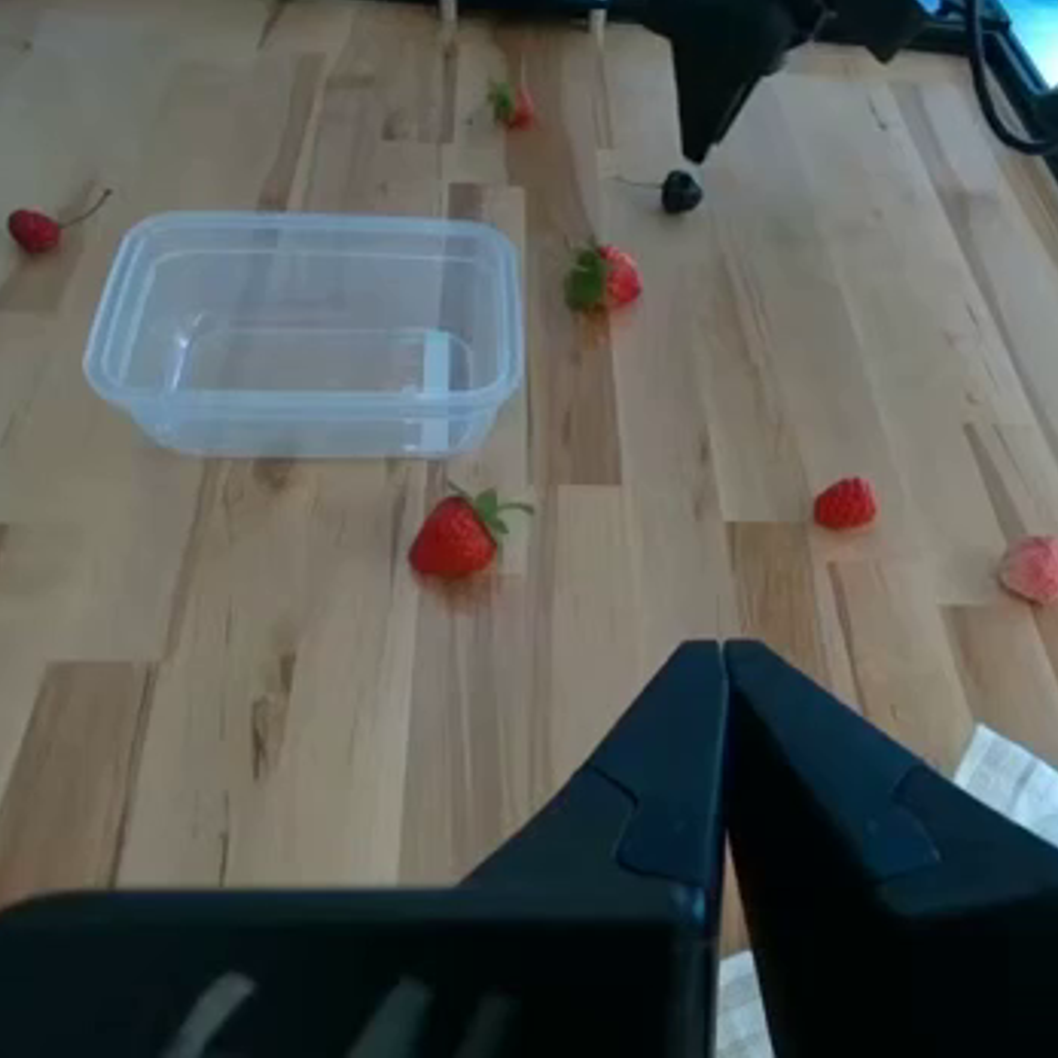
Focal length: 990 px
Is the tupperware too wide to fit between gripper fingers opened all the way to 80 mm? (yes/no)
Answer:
yes
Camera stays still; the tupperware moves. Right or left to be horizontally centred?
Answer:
right
